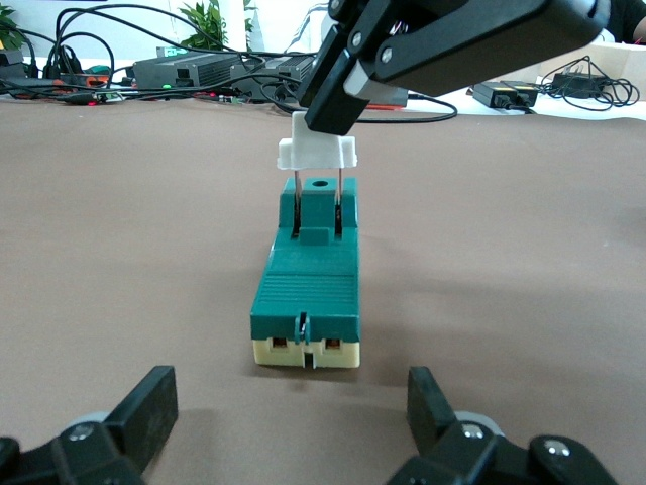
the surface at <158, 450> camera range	133 millimeters
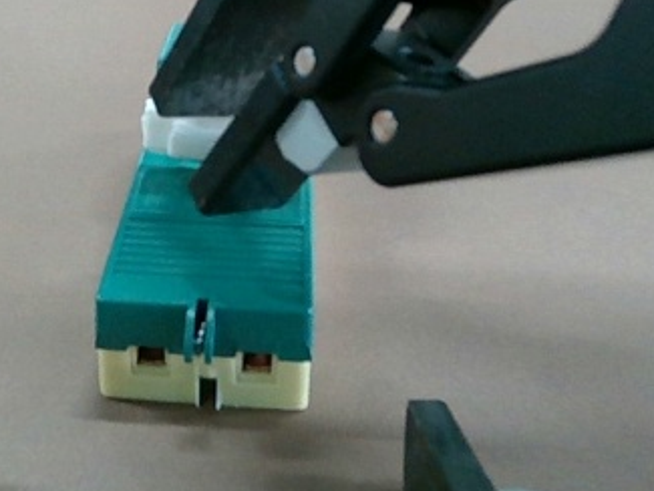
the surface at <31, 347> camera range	176 millimeters
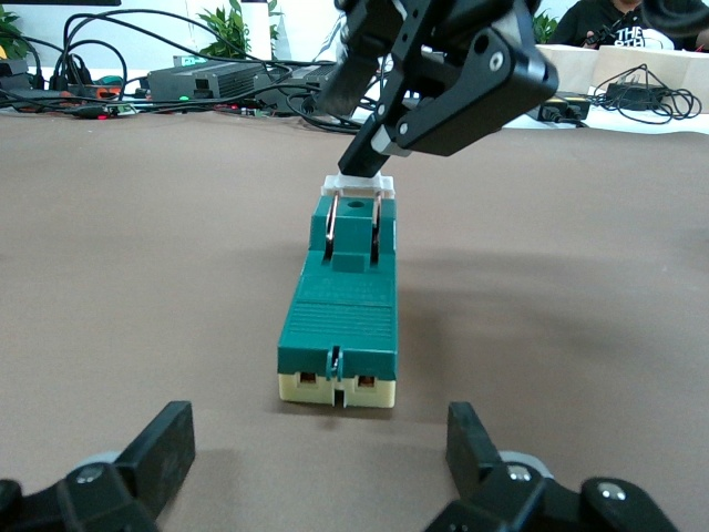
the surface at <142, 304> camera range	222 millimeters
